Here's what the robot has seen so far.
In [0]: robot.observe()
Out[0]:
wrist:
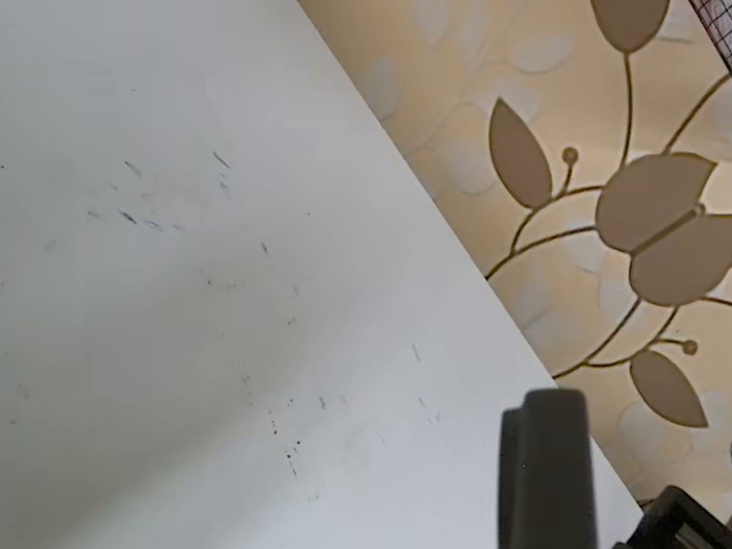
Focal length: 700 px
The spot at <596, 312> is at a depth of 0.737 meters.
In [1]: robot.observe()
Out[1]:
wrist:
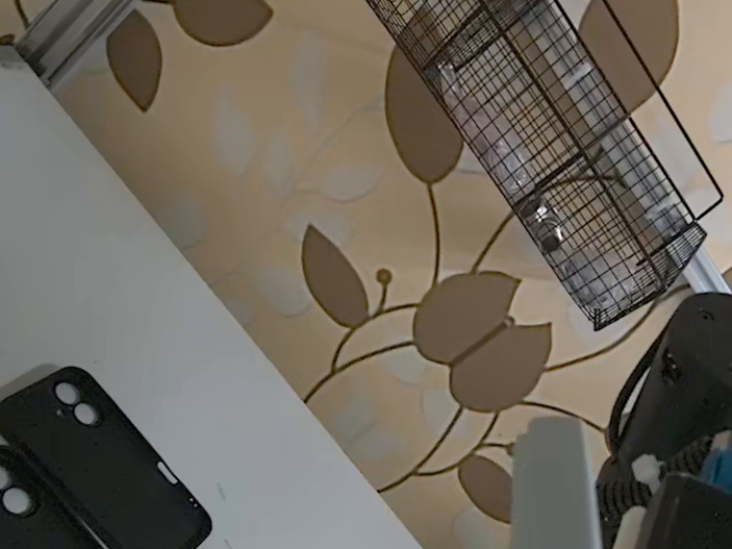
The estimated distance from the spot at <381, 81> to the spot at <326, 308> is 0.233 meters.
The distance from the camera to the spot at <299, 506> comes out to 0.653 meters.
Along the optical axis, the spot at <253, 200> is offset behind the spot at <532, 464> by 0.720 meters.
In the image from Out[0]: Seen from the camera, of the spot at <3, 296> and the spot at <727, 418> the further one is the spot at <727, 418>.
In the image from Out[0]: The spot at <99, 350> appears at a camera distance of 0.411 meters.
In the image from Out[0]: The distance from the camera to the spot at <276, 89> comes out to 0.640 meters.
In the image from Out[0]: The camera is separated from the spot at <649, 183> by 0.672 meters.
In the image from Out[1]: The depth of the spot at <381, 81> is 0.737 meters.
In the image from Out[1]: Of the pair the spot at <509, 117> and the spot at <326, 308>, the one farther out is the spot at <326, 308>.
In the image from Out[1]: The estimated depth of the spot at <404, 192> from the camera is 0.752 meters.
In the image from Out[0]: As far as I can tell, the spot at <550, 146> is 0.716 meters from the camera.
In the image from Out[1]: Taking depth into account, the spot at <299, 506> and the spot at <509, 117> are 0.376 meters apart.
